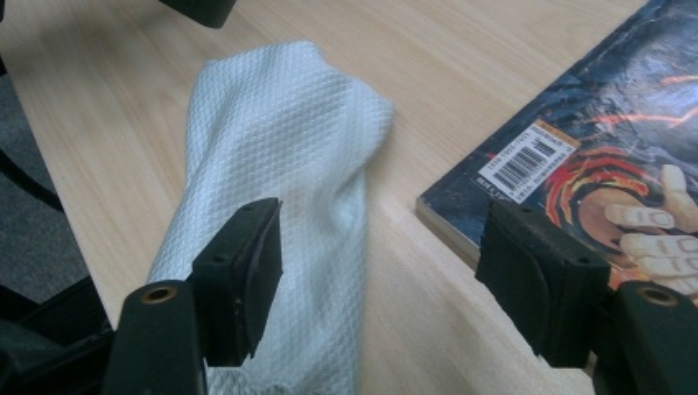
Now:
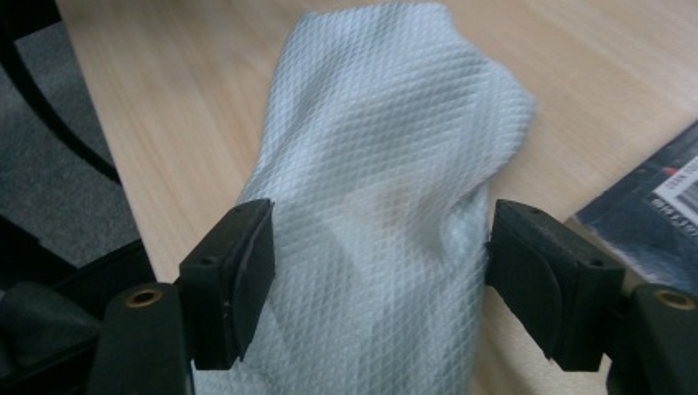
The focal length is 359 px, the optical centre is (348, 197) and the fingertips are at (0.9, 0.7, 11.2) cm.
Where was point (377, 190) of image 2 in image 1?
[280, 190]
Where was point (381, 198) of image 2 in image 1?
[283, 197]
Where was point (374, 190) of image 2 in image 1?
[277, 191]
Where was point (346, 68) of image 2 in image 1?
[241, 99]
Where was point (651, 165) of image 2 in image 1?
[478, 152]
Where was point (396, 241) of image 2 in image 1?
[300, 227]
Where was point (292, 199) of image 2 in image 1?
[208, 206]
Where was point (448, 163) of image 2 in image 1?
[331, 161]
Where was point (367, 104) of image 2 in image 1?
[260, 124]
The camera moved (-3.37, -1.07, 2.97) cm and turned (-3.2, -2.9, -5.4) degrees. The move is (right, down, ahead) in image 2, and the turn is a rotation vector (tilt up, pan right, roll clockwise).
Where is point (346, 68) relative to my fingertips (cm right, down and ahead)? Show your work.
Same point in image 1: (241, 99)
Lens distortion: small
Without the rotation = (241, 99) rotated by (3.2, 2.9, 5.4) degrees = (269, 70)
Parallax in x = 269 - 346 = -77 px
Pixels from centre = 269 - 348 = -79 px
Depth = (focal length * move right - pixels from centre * move ahead) / parallax = (359 * (-3.37) - (-79) * 2.97) / (-77) = (-1209.83 - (-234.63)) / (-77) = -975.2 / (-77) = 12.7 cm
Right of the camera = (x - centre x) * depth / focal length = (346 - 348) * 12.7 / 359 = -0.1 cm
Down from the camera = (y - centre y) * depth / focal length = (68 - 197) * 12.7 / 359 = -4.6 cm
Offset = (right, down, depth) - fingertips = (-0.1, -4.6, 12.7) - (0.9, 0.7, 11.2) = (-1.0, -5.3, 1.5) cm
Between the fingers? no
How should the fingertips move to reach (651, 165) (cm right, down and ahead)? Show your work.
Same point in image 1: (478, 152)
Lens distortion: small
Without the rotation = (478, 152) rotated by (3.2, 2.9, 5.4) degrees = (505, 144)
Parallax in x = 505 - 651 = -146 px
Pixels from centre = 505 - 348 = 157 px
Depth = (focal length * move right - pixels from centre * move ahead) / parallax = (359 * (-3.37) - 157 * 2.97) / (-146) = (-1209.83 - 466.29) / (-146) = -1676.12 / (-146) = 11.5 cm
Right of the camera = (x - centre x) * depth / focal length = (651 - 348) * 11.5 / 359 = 9.7 cm
Down from the camera = (y - centre y) * depth / focal length = (165 - 197) * 11.5 / 359 = -1.0 cm
Offset = (right, down, depth) - fingertips = (9.7, -1.0, 11.5) - (0.9, 0.7, 11.2) = (8.8, -1.7, 0.3) cm
Between the fingers? no
